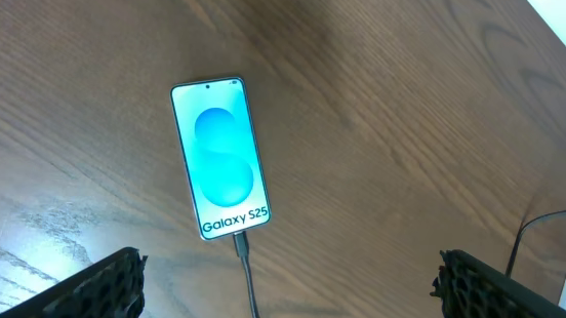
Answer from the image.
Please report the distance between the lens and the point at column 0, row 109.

25.9 centimetres

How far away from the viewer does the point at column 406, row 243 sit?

40.8 centimetres

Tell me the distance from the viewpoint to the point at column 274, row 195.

34.3 centimetres

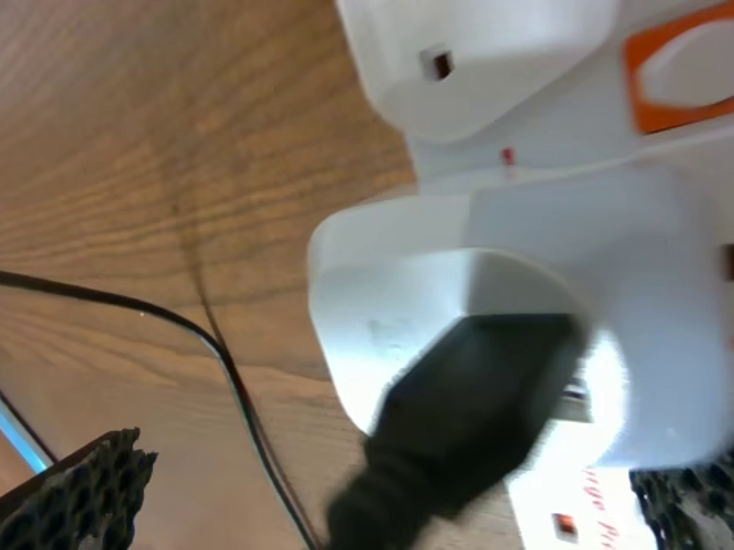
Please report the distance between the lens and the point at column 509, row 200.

6.9 centimetres

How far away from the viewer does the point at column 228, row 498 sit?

29.2 centimetres

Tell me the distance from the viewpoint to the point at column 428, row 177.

10.3 centimetres

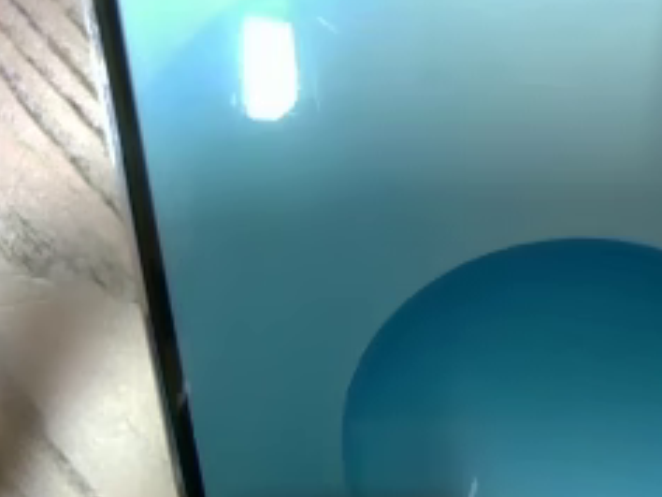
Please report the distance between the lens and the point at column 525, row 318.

7.1 centimetres

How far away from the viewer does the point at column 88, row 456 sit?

27.4 centimetres

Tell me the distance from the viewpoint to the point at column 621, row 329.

6.9 centimetres

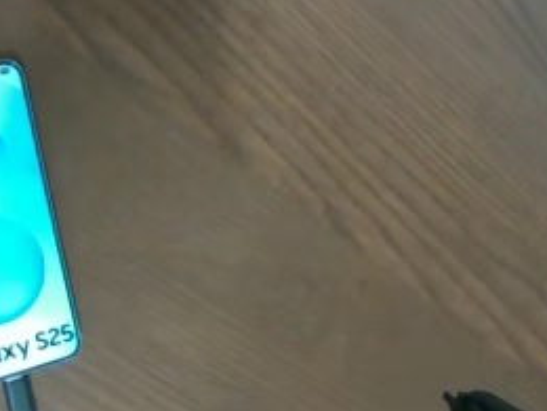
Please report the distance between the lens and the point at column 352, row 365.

43.0 centimetres

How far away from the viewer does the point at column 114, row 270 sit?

34.2 centimetres

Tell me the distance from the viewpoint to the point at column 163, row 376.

35.6 centimetres

